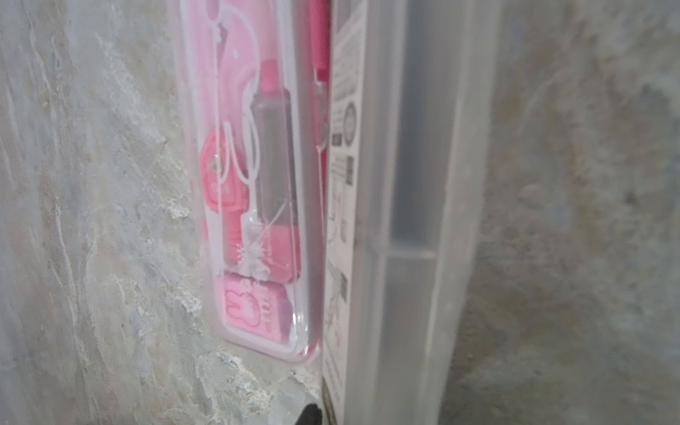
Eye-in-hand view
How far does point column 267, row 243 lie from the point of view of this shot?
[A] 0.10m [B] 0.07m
A

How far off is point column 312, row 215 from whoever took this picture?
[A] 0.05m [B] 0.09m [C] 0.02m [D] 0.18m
B

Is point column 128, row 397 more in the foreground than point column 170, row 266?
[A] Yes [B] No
B

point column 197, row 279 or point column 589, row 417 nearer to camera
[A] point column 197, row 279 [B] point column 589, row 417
B

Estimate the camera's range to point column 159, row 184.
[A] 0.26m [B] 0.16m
B

